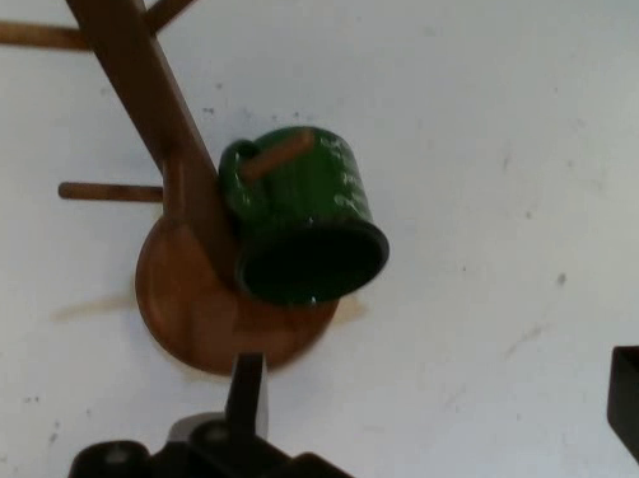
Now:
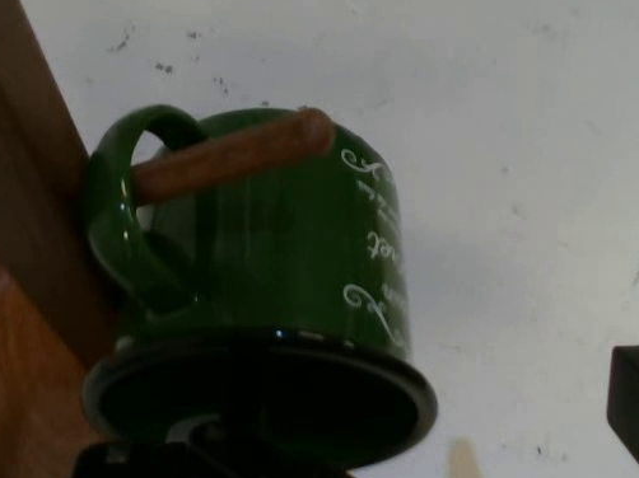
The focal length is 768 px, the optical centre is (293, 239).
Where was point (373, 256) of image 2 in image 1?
[345, 182]
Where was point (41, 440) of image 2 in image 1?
[204, 322]
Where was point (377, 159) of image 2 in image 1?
[338, 138]
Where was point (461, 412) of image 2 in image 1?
[420, 261]
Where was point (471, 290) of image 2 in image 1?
[414, 196]
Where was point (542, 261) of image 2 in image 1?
[451, 171]
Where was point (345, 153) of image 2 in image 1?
[322, 139]
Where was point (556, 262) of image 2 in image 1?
[459, 170]
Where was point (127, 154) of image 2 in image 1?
[233, 164]
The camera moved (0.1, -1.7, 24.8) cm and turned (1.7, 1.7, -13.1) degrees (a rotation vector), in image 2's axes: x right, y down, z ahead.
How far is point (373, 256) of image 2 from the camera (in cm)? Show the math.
Same point in image 1: (345, 182)
Lens distortion: small
With the camera's turn undone = (345, 182) rotated by (-1.7, -1.7, 13.1) degrees = (331, 215)
Parallax in x = 331 - 373 = -42 px
Pixels from centre = 331 - 293 = 38 px
Depth = (focal length * move right - pixels from centre * move ahead) / parallax = (768 * 0.1 - 38 * 24.8) / (-42) = (76.8 - 942.4) / (-42) = -865.6 / (-42) = 20.6 cm
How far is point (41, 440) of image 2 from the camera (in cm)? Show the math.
Same point in image 1: (204, 322)
Lens distortion: small
With the camera's turn undone = (204, 322) rotated by (-1.7, -1.7, 13.1) degrees = (161, 320)
Parallax in x = 161 - 41 = 120 px
Pixels from centre = 161 - 293 = -132 px
Depth = (focal length * move right - pixels from centre * move ahead) / parallax = (768 * 0.1 - (-132) * 24.8) / 120 = (76.8 - (-3273.6)) / 120 = 3350.4 / 120 = 27.9 cm
